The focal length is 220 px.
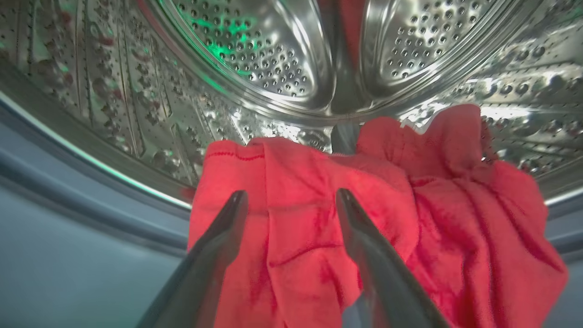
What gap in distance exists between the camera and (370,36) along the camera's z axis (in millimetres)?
285

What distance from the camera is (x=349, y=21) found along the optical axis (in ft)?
0.914

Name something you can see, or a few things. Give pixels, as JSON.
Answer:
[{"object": "clothes", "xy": [455, 219]}, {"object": "drum", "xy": [255, 59]}]
